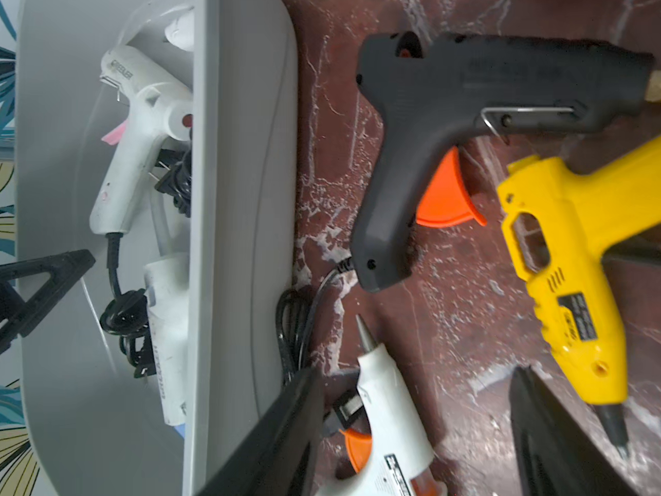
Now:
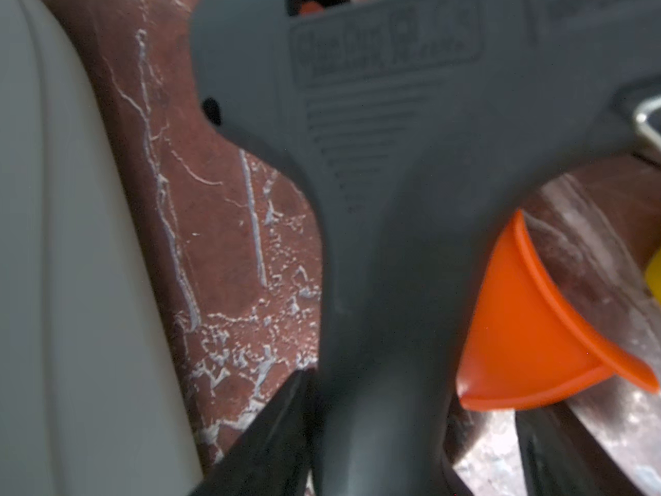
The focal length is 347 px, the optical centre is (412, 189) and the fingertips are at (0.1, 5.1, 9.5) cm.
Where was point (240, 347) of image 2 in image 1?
[329, 197]
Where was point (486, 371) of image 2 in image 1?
[429, 208]
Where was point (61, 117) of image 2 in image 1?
[288, 67]
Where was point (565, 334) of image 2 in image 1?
[465, 199]
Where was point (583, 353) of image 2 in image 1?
[464, 207]
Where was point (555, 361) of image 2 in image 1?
[454, 208]
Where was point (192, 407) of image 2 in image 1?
[296, 225]
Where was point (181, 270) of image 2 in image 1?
[311, 153]
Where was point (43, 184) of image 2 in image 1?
[279, 94]
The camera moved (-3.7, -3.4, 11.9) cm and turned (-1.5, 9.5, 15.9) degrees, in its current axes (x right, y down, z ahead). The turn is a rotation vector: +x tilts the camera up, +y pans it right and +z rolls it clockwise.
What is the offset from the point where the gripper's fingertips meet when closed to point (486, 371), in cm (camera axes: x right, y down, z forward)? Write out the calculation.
Match in image 1: (429, 208)
Lens distortion: small
With the camera's turn undone = (429, 208) rotated by (1.5, -9.5, -15.9) degrees = (375, 202)
Parallax in y = 202 - 371 = -169 px
Pixels from centre = 202 - 189 = 13 px
Depth = (focal length × move down - pixels from centre × move ahead) / parallax = (347 × (-3.4) - 13 × 11.9) / (-169) = (-1179.8 - 154.7) / (-169) = -1334.5 / (-169) = 7.9 cm
Right of the camera ≈ 1.7 cm
Down from the camera ≈ 3.9 cm
From the fingertips = (right, down, depth) - fingertips = (1.7, 3.9, 7.9) - (0.1, 5.1, 9.5) = (1.6, -1.2, -1.6) cm
Would closing now pinch that exact spot? maybe
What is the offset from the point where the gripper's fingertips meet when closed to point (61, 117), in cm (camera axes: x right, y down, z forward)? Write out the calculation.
Match in image 1: (288, 67)
Lens distortion: small
With the camera's turn undone = (288, 67) rotated by (1.5, -9.5, -15.9) degrees = (184, 97)
Parallax in x = 184 - 61 = 123 px
Pixels from centre = 184 - 412 = -228 px
Depth = (focal length × move right - pixels from centre × move ahead) / parallax = (347 × (-3.7) - (-228) × 11.9) / 123 = (-1283.9 - (-2713.2)) / 123 = 1429.3 / 123 = 11.6 cm
Right of the camera ≈ -11.8 cm
Down from the camera ≈ -2.2 cm
From the fingertips = (right, down, depth) - fingertips = (-11.8, -2.2, 11.6) - (0.1, 5.1, 9.5) = (-11.9, -7.3, 2.1) cm
Would closing now pinch that exact spot? no
